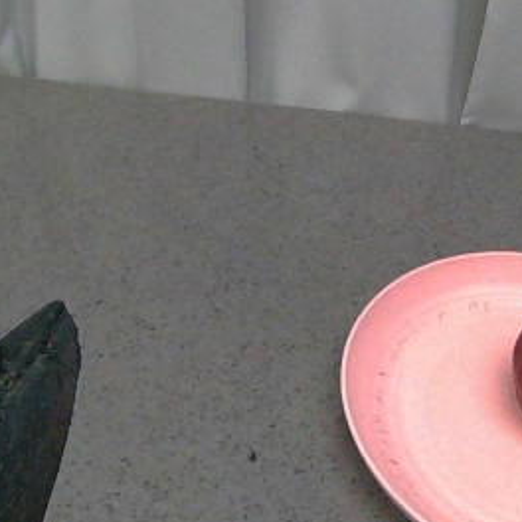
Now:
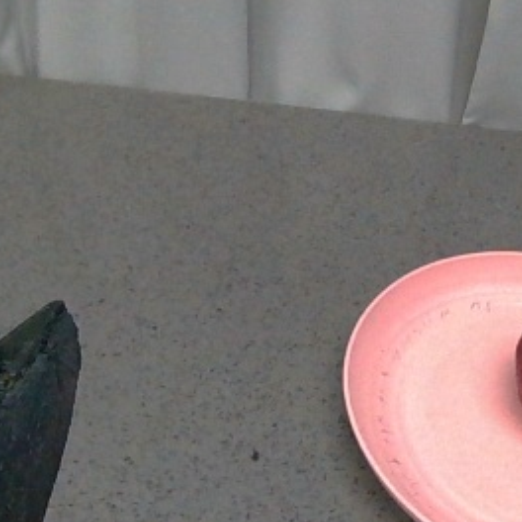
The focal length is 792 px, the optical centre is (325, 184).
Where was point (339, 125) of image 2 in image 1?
[337, 126]
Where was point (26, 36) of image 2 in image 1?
[24, 37]
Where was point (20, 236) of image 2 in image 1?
[18, 237]
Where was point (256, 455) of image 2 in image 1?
[253, 456]
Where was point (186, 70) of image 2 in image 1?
[184, 70]
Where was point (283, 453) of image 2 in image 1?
[281, 454]
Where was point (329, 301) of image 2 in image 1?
[326, 302]
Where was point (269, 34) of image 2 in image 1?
[267, 35]
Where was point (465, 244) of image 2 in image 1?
[463, 244]
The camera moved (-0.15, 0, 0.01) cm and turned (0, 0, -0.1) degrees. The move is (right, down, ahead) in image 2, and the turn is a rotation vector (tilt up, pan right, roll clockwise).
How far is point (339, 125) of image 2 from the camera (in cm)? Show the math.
Match in image 1: (337, 126)
Lens distortion: small
With the camera's turn undone = (337, 126) rotated by (0, 0, 0.1) degrees = (337, 126)
Parallax in x = 337 - 339 = -2 px, too small to triangulate
Depth by eye: about 71.3 cm
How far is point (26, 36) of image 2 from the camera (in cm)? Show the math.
Match in image 1: (24, 37)
Lens distortion: small
With the camera's turn undone = (24, 37) rotated by (0, 0, 0.1) degrees = (24, 36)
Parallax in x = 24 - 26 = -2 px, too small to triangulate
Depth by eye: about 75.3 cm
